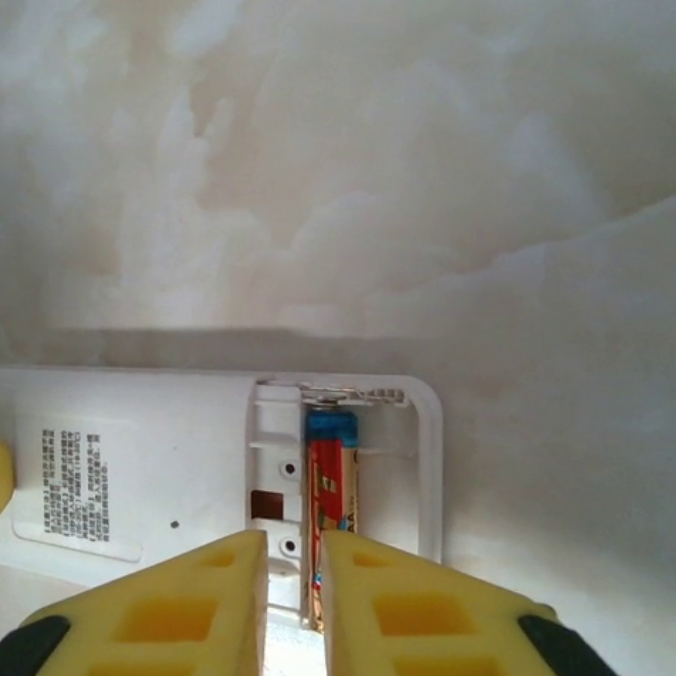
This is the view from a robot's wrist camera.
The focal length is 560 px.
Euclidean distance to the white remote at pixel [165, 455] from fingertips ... 4 centimetres
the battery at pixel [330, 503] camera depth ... 11 centimetres
